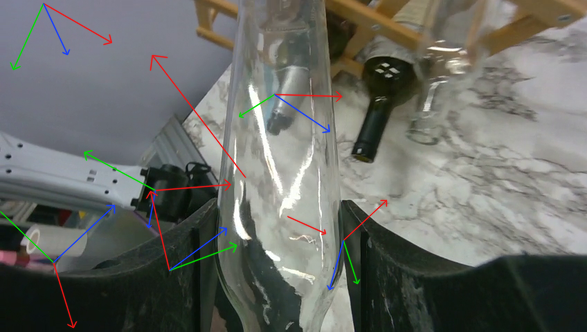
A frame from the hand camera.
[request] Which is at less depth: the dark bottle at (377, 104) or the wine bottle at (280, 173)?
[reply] The wine bottle.
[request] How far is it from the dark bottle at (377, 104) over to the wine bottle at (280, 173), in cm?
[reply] 26.6 centimeters.
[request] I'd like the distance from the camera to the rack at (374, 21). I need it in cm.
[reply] 30.5 centimeters.
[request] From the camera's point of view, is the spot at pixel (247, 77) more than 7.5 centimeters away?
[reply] Yes.
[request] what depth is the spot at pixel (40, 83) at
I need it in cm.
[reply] 54.9 centimeters.
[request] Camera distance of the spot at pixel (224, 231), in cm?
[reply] 12.4 centimeters.
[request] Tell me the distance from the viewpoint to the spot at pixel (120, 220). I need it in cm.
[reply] 73.1 centimeters.
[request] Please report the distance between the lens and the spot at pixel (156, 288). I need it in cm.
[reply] 6.8 centimeters.
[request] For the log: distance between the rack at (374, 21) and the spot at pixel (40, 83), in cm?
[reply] 60.4 centimeters.
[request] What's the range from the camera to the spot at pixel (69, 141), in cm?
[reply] 63.9 centimeters.
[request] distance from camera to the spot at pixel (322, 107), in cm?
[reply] 14.2 centimeters.
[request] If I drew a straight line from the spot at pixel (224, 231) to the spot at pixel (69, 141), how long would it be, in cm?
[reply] 69.2 centimeters.
